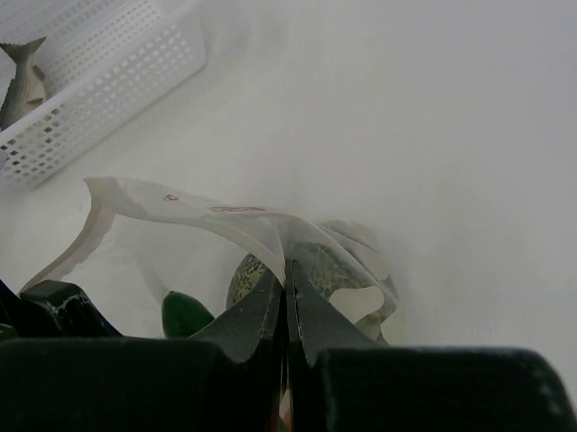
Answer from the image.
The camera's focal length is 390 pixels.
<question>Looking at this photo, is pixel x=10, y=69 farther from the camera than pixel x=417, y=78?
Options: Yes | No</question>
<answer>Yes</answer>
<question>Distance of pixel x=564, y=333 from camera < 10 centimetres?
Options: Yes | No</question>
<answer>No</answer>
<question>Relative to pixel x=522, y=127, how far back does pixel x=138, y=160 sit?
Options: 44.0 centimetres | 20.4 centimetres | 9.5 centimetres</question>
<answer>9.5 centimetres</answer>
